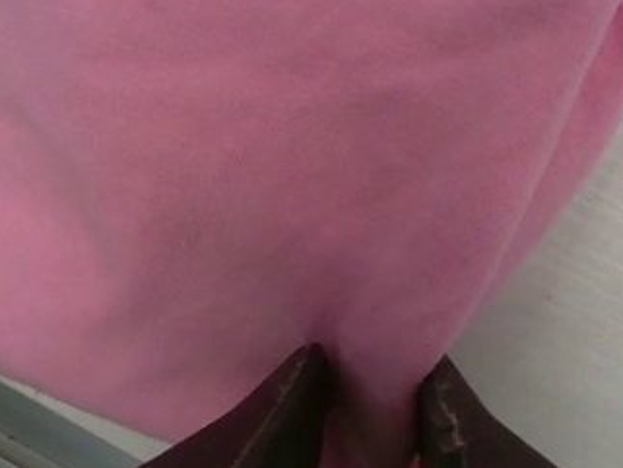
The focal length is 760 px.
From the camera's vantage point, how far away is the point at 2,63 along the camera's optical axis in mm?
137

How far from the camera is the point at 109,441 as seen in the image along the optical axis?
187mm

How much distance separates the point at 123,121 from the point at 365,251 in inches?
1.78

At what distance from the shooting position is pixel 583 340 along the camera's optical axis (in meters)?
0.137

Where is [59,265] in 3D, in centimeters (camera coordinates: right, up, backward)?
(-4.6, -0.6, -14.5)

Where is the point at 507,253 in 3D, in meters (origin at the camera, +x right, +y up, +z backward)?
(0.035, -0.003, -0.134)

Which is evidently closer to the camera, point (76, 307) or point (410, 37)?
point (410, 37)

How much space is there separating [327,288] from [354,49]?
0.040 meters

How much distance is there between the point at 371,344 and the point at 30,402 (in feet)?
0.346

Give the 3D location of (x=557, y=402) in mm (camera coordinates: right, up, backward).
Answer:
(48, -33, -141)

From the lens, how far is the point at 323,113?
0.404ft

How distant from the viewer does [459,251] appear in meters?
0.121

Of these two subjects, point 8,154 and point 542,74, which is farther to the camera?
point 8,154

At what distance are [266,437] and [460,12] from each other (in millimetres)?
67

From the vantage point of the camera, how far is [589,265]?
0.437 ft

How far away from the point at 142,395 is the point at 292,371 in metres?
0.035

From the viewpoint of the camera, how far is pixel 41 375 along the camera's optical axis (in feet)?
0.502

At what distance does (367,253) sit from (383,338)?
0.015 m

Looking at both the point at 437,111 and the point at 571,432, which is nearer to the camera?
the point at 437,111

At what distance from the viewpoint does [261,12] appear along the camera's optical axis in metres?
0.121

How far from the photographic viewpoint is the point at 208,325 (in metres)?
0.141
